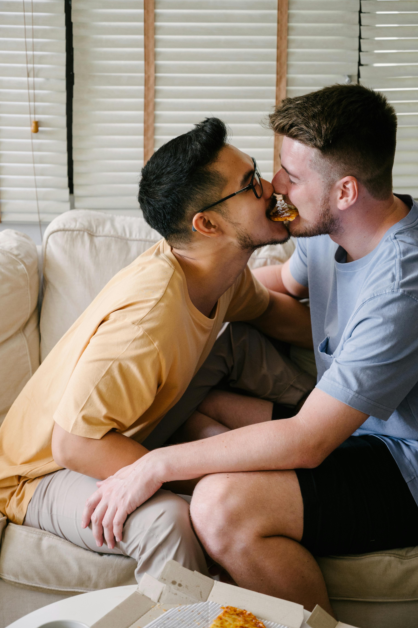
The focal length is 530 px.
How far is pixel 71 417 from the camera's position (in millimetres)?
1194

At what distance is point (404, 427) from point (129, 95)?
8.14 ft

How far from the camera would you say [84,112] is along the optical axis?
3027 millimetres

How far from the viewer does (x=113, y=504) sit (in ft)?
3.90

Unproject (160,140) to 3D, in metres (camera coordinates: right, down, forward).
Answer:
(-0.28, -1.01, 3.10)

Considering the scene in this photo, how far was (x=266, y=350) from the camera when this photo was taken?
1.80 metres

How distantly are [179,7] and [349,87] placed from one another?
2.04 m

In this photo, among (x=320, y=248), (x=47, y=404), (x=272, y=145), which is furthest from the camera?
(x=272, y=145)

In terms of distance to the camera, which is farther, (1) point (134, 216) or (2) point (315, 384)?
(1) point (134, 216)

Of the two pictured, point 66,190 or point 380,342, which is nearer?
point 380,342

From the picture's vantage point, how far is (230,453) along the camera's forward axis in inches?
47.5

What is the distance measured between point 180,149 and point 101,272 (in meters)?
0.62

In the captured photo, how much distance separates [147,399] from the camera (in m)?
1.25

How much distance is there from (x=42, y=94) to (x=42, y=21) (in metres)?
0.37

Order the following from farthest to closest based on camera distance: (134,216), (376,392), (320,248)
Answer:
(134,216) > (320,248) > (376,392)

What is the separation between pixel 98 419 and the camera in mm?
1199

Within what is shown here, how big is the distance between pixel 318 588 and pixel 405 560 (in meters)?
0.23

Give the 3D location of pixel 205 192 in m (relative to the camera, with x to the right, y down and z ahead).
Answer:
(-0.01, -0.32, 1.42)

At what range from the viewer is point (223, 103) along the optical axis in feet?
10.1

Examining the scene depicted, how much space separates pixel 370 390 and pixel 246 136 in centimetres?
233

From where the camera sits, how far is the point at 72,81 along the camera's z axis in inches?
119

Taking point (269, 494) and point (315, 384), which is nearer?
point (269, 494)

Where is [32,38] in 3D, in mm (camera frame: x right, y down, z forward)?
(-958, -1499, 2919)
